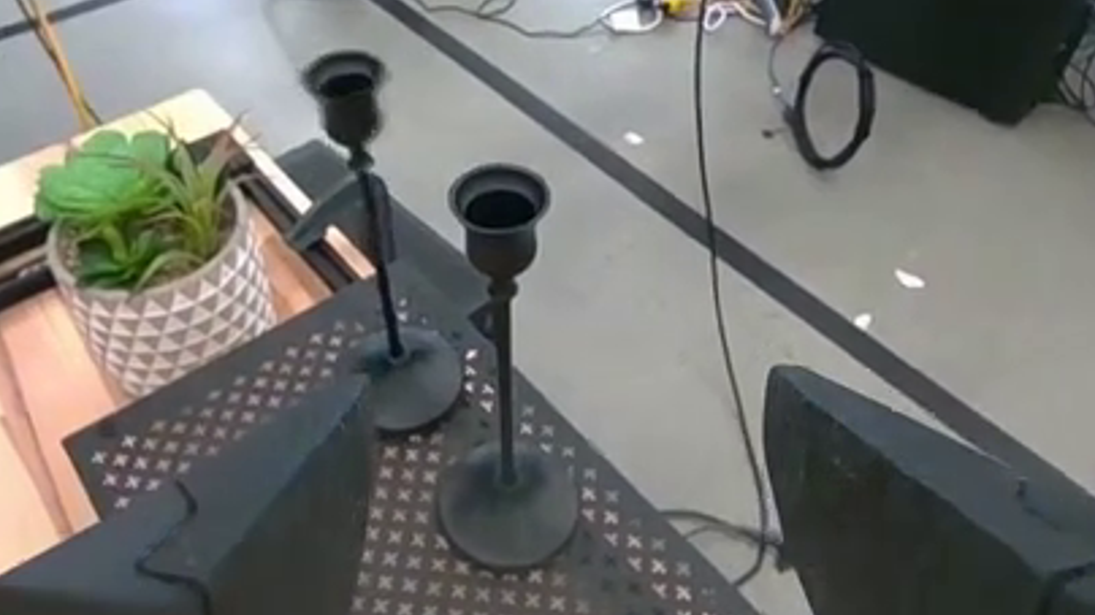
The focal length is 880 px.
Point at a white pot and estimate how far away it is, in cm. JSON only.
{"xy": [155, 331], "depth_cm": 56.8}
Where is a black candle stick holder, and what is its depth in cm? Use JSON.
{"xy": [505, 497], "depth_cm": 42.0}
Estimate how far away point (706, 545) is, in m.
1.474
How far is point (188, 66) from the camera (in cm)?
242.3
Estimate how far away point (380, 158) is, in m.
2.190
